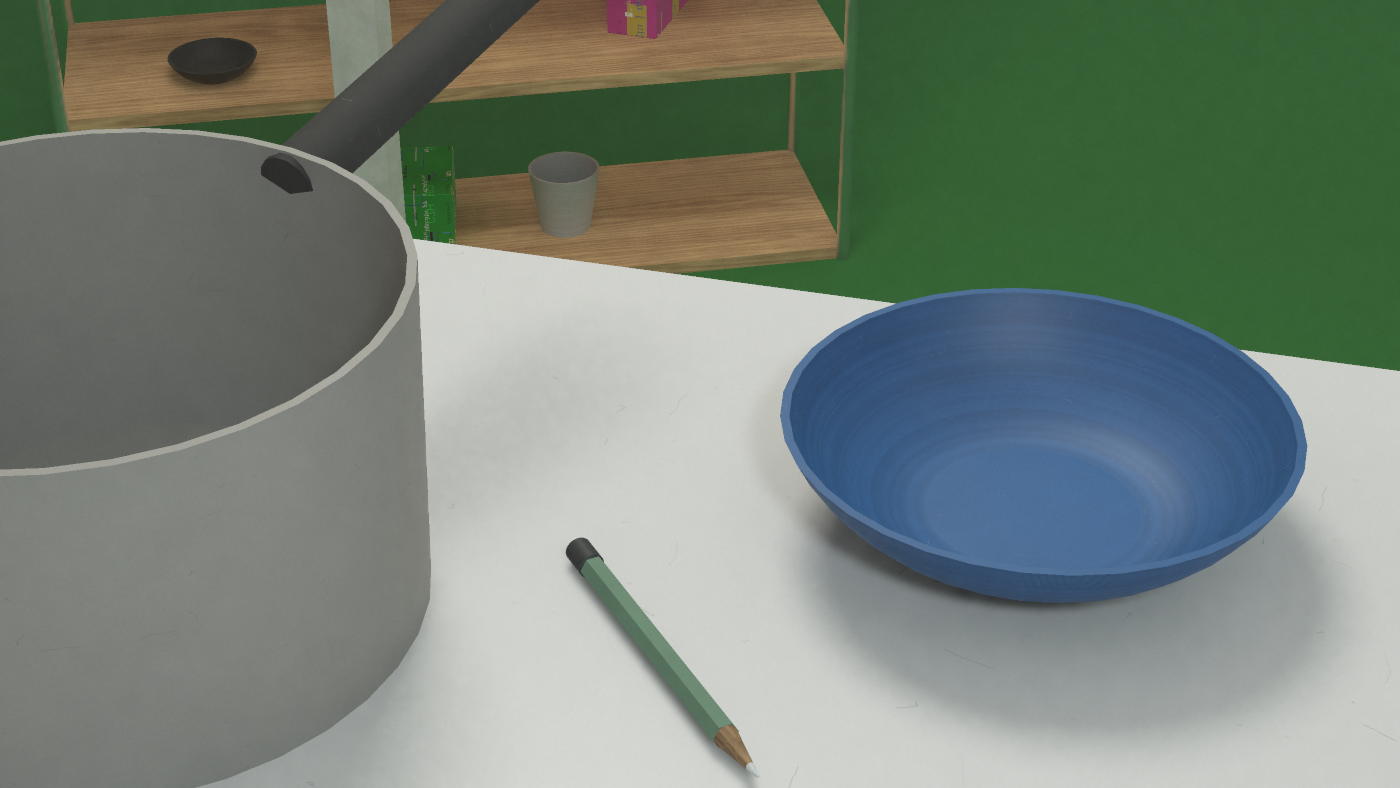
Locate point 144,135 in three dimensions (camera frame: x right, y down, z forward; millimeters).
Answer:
(-180, -84, 755)

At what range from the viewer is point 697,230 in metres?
2.809

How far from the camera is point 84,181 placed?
0.761 m

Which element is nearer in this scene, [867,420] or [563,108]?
[867,420]

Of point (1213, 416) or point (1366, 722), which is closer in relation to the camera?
point (1366, 722)

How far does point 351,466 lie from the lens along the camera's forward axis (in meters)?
0.646

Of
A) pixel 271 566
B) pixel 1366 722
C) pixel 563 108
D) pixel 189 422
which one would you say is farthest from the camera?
pixel 563 108

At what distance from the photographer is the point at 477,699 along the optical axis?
693mm

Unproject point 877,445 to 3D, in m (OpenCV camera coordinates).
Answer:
(0.060, 0.017, 0.787)

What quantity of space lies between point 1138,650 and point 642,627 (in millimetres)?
152

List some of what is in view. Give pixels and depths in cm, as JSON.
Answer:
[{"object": "bowl", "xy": [1042, 441], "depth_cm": 80.2}]

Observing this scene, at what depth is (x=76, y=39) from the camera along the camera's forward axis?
2.678 metres

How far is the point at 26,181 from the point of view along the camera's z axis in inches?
29.72

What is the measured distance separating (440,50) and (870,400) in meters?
0.188

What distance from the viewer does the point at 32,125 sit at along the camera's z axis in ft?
10.118

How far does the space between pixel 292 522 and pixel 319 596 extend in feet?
0.099

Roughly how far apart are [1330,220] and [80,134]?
233.1cm

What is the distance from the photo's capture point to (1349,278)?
2743mm
